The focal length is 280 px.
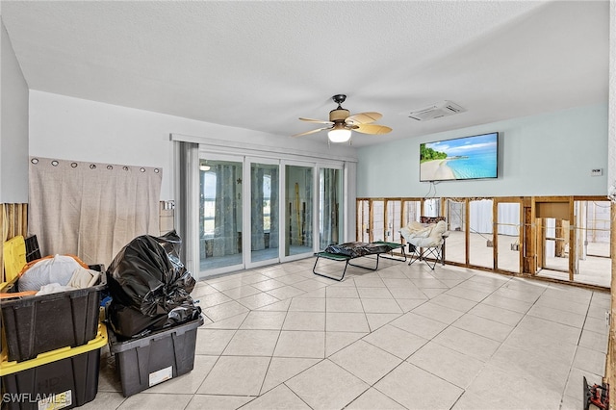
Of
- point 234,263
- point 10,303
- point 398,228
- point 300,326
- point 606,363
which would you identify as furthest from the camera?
point 398,228

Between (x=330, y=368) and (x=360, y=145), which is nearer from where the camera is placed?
(x=330, y=368)

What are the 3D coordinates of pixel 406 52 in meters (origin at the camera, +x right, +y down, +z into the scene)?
(0.83, -1.29, 2.33)

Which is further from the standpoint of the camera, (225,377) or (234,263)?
(234,263)

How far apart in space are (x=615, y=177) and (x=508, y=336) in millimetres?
1811

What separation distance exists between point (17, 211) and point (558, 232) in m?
6.93

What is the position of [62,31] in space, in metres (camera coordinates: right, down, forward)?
(-1.81, -1.28, 2.02)

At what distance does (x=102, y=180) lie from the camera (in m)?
3.46

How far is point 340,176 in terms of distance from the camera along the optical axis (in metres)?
6.50

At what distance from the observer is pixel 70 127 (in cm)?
328

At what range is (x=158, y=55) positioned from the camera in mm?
2367

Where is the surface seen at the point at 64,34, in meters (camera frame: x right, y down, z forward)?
(-1.82, -1.28, 2.06)

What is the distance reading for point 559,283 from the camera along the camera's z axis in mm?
3951

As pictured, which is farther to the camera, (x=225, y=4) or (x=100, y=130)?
(x=100, y=130)

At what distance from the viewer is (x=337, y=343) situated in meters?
2.37

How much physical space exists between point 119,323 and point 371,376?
1.72 m

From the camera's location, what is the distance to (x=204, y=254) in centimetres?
462

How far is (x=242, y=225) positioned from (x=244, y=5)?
360 cm

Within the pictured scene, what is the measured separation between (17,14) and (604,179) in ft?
20.3

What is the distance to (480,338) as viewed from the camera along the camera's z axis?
2416mm

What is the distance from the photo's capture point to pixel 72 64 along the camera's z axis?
2521 millimetres

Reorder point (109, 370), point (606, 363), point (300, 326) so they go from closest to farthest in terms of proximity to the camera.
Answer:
point (606, 363) < point (109, 370) < point (300, 326)

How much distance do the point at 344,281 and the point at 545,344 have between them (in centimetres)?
230
